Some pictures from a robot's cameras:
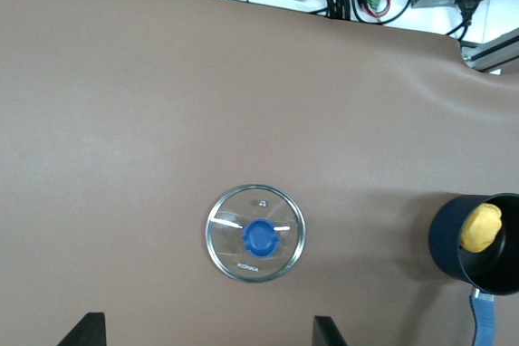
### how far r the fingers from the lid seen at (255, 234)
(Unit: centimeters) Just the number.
40.3

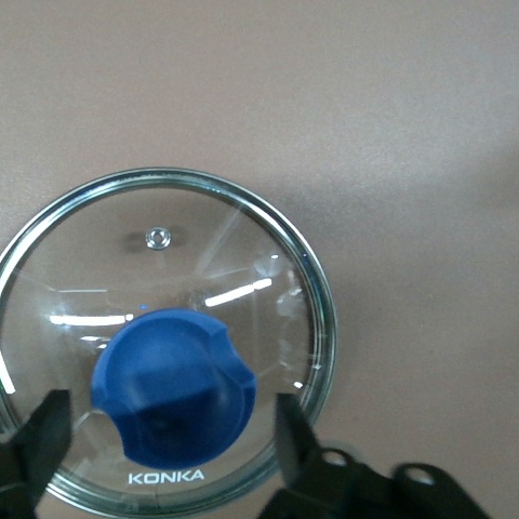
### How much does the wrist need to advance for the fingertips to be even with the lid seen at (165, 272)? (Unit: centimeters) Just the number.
4.5

